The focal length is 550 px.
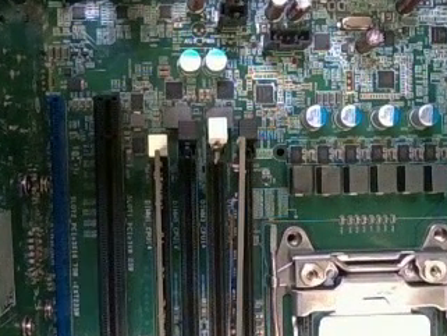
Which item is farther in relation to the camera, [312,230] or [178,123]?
[312,230]

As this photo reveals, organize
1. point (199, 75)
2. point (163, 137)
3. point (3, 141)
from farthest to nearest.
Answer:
point (199, 75) > point (163, 137) > point (3, 141)

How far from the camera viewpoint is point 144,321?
199mm

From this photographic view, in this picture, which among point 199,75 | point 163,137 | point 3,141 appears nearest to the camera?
point 3,141

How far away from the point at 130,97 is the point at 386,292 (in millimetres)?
119

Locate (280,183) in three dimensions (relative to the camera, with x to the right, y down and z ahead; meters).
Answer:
(0.021, 0.006, 0.206)

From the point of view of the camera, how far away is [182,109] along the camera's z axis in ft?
0.665

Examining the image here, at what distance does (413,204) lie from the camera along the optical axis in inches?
8.29

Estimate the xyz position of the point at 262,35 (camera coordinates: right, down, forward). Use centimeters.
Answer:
(1.4, -4.9, 20.8)

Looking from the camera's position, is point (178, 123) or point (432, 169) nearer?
point (178, 123)

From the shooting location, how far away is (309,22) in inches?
8.23

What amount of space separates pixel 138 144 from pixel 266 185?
0.050 meters

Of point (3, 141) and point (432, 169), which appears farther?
point (432, 169)

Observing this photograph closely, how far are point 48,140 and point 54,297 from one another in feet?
0.180

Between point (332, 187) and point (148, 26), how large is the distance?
0.293 feet

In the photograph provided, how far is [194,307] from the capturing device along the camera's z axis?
19.8cm

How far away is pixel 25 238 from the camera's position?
0.155 m

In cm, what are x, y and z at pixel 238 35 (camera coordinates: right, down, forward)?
(0.5, -4.9, 20.8)

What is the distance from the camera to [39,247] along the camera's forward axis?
6.65 inches

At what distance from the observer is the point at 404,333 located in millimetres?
201

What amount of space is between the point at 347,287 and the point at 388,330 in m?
0.022

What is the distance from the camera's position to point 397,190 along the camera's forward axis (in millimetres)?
205

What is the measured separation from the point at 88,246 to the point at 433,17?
155 mm
